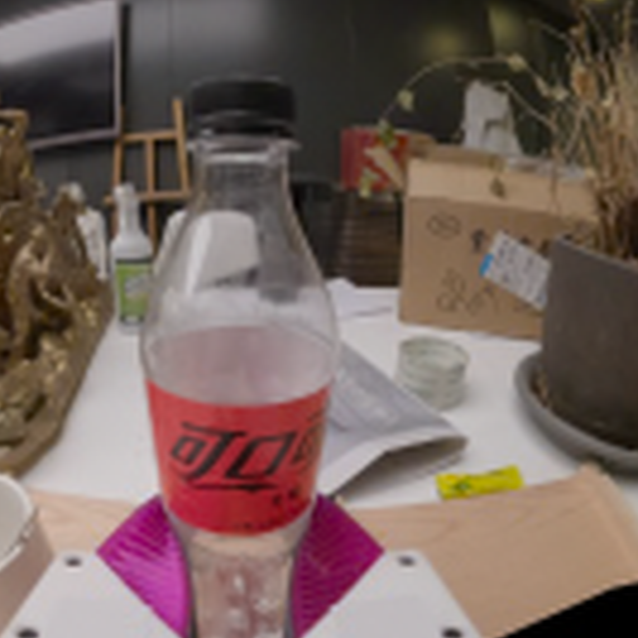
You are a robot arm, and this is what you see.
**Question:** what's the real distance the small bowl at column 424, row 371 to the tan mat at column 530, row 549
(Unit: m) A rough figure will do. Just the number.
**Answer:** 0.22

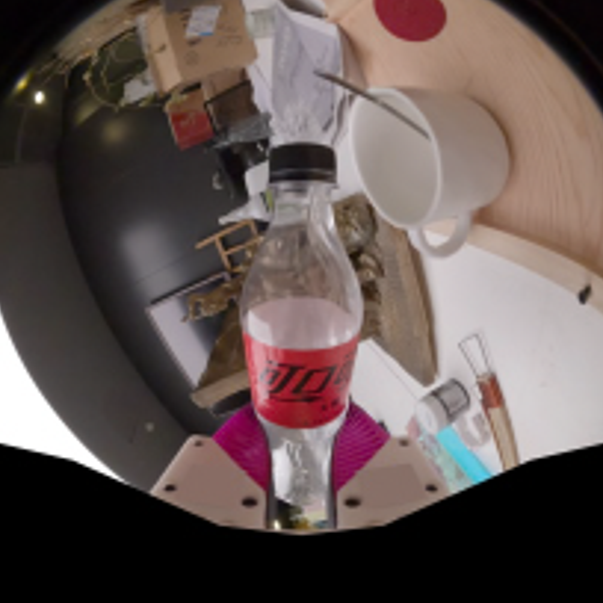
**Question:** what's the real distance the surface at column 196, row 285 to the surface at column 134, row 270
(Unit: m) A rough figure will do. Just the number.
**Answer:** 0.67

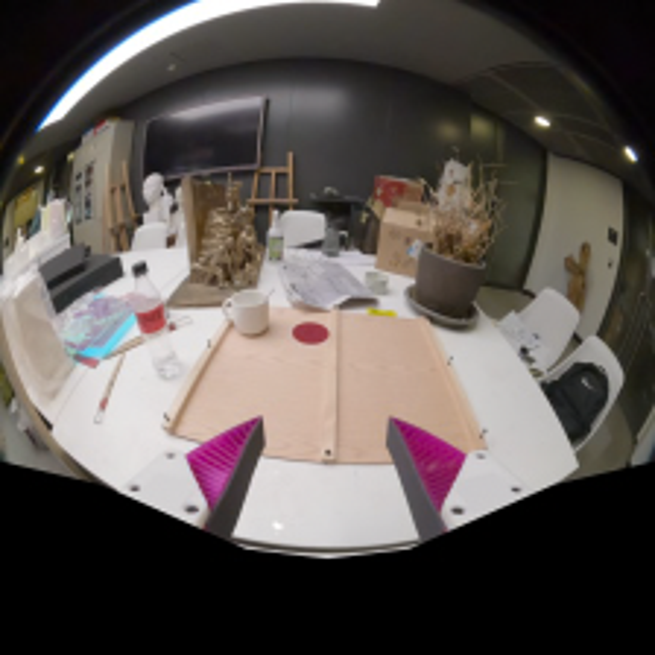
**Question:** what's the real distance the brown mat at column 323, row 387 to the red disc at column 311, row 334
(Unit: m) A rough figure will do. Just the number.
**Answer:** 0.17

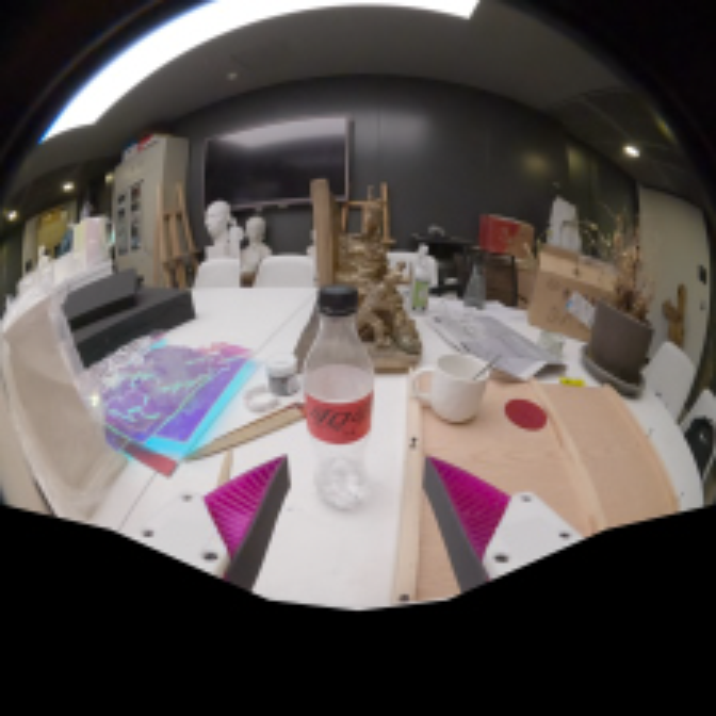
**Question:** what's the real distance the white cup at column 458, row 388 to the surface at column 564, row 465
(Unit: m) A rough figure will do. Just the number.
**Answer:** 0.22

